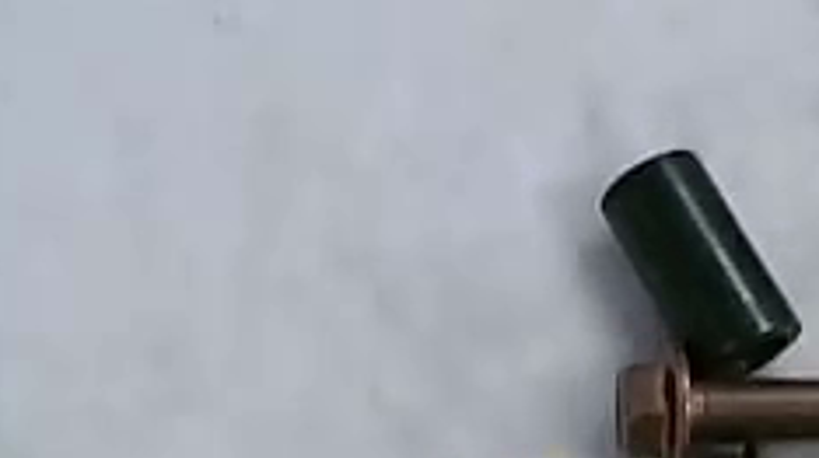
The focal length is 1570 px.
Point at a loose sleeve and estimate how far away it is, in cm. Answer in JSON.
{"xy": [698, 256], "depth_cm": 23.4}
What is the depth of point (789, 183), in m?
0.253
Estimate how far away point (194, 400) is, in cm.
24.1
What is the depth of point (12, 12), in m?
0.270
